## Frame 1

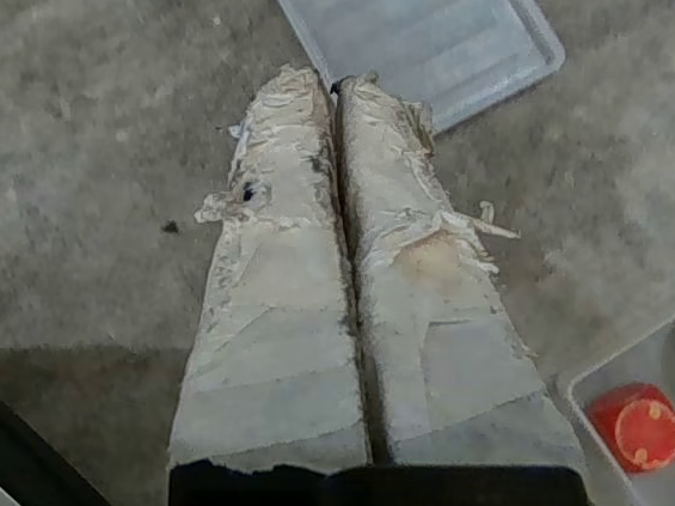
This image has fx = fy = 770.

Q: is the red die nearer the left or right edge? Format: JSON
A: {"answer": "right"}
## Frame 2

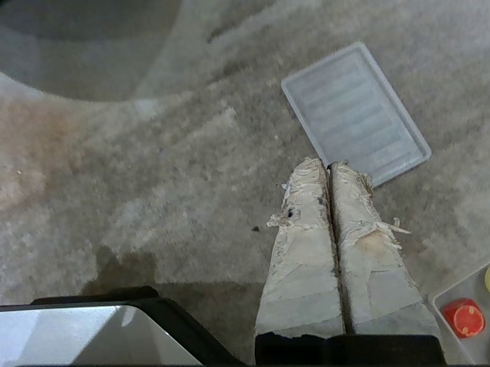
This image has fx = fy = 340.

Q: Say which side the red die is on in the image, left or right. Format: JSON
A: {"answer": "right"}
